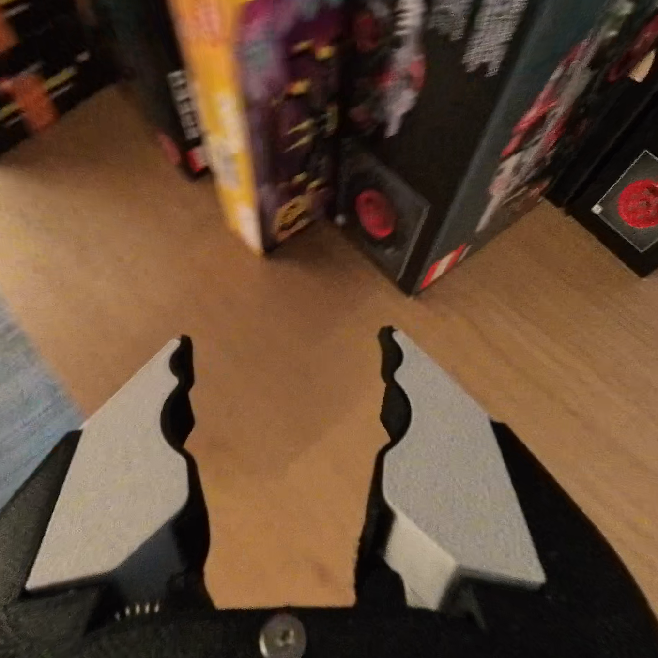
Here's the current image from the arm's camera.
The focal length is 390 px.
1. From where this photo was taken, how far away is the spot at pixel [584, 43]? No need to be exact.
0.17 m.
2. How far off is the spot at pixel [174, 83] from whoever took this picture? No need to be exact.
0.25 m.
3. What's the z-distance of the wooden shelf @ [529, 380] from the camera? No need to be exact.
0.26 m.
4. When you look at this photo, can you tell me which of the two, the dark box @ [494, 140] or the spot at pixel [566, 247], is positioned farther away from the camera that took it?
The spot at pixel [566, 247].
